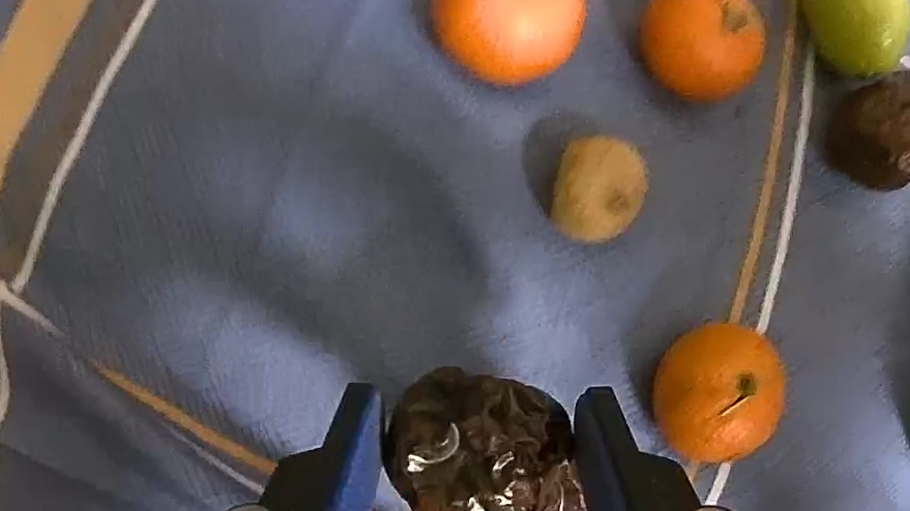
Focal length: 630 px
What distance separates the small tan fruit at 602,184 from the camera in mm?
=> 164
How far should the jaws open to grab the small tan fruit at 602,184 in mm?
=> 25
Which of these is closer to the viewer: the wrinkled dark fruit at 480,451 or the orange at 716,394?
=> wrinkled dark fruit
